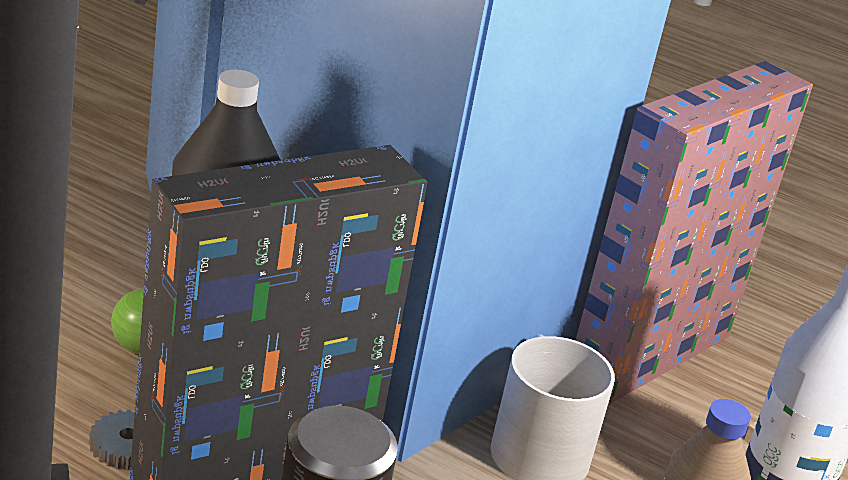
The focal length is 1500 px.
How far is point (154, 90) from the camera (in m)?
1.518
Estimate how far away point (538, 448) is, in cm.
124.6
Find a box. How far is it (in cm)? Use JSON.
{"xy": [268, 306], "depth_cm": 107.8}
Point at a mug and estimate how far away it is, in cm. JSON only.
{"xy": [546, 421], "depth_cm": 123.0}
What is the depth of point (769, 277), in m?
1.620
